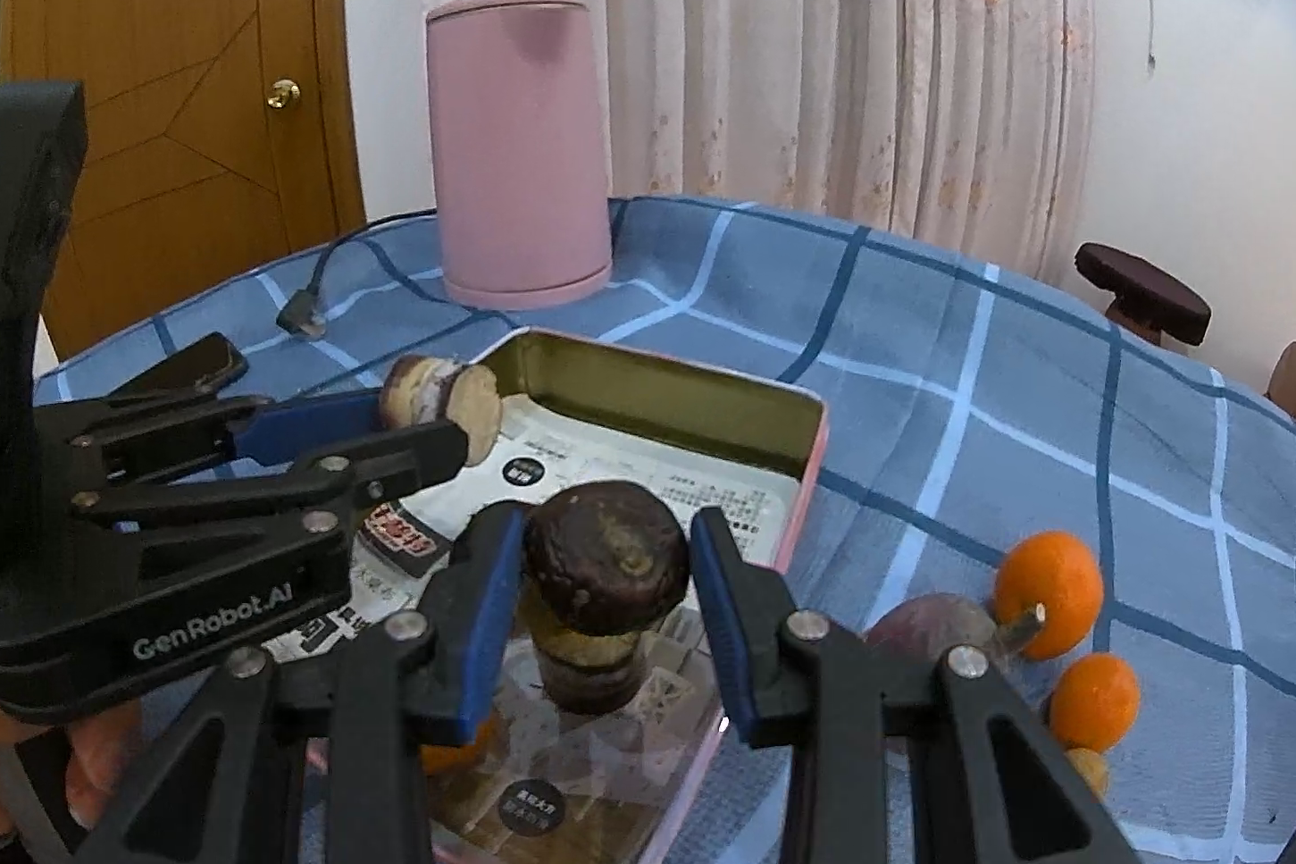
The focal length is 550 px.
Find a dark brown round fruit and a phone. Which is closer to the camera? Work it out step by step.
Dark brown round fruit: pixel (606, 549), depth ≈ 11.4 cm
Phone: pixel (209, 364), depth ≈ 31.5 cm
Comparison: 11.4 < 31.5
Closer: dark brown round fruit
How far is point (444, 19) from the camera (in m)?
0.30
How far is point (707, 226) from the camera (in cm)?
41.0
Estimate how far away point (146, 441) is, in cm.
11.2
